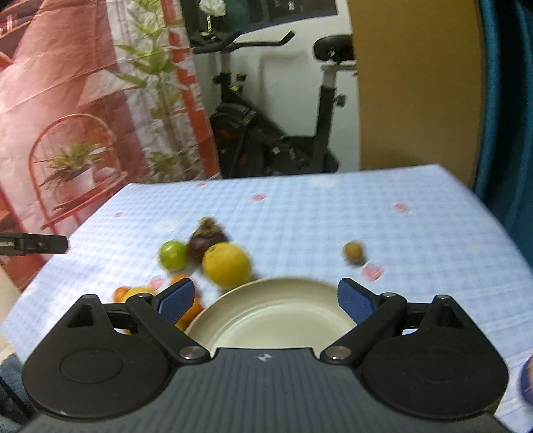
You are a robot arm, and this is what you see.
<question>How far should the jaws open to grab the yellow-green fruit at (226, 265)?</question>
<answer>52 mm</answer>
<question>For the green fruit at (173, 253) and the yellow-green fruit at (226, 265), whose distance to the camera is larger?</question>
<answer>the green fruit</answer>
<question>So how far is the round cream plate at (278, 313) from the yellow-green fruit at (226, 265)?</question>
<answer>75 mm</answer>
